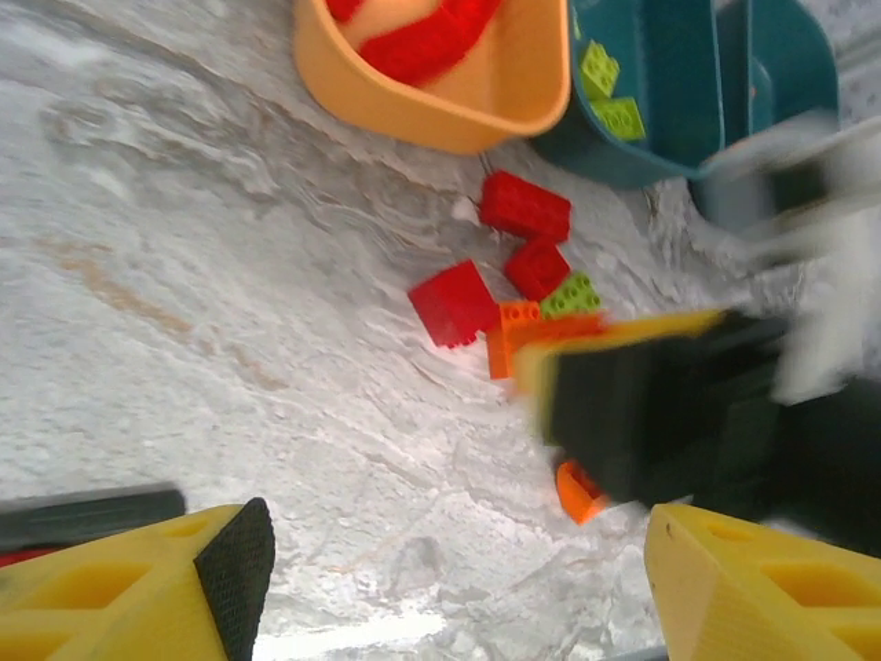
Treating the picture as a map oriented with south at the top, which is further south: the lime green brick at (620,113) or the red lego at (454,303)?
the lime green brick
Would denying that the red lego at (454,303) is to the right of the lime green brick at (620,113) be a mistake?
no
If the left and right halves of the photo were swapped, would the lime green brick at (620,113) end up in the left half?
yes
